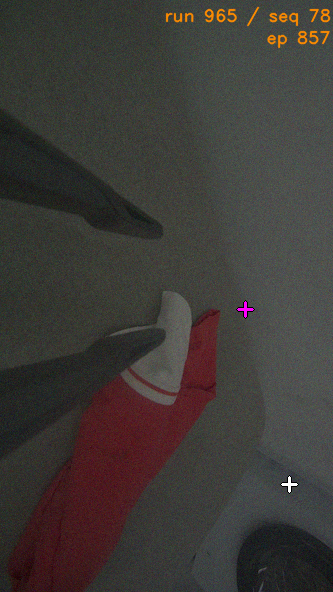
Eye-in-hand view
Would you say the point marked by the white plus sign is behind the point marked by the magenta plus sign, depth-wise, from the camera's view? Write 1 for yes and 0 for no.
1

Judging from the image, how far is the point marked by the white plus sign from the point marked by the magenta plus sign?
0.909 m

